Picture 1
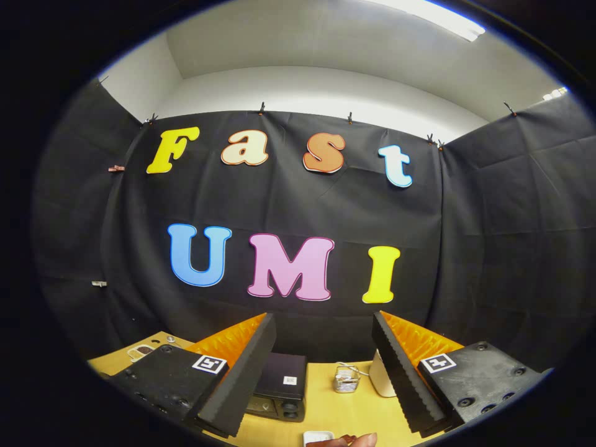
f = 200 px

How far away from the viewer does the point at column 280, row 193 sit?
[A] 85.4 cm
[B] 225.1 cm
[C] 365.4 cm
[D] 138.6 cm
A

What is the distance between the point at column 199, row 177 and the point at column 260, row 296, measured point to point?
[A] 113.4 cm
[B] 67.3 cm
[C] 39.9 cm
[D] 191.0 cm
B

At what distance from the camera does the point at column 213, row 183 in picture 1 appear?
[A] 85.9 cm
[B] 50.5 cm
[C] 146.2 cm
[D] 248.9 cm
A

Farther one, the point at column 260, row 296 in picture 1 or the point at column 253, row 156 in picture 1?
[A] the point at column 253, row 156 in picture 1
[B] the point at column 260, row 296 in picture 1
A

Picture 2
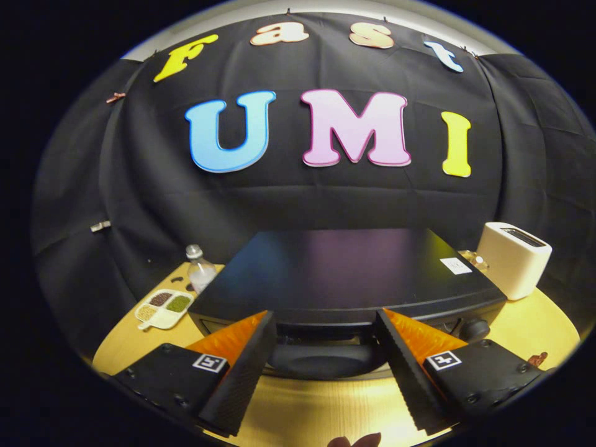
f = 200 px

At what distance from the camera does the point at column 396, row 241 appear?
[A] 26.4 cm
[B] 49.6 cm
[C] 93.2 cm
A

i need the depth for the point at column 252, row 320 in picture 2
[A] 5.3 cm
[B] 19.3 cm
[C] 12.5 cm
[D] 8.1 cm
C

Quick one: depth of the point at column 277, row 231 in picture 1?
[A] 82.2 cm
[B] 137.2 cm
A

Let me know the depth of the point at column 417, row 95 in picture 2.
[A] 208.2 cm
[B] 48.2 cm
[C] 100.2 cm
B

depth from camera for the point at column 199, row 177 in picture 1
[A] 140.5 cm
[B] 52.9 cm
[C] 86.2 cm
C

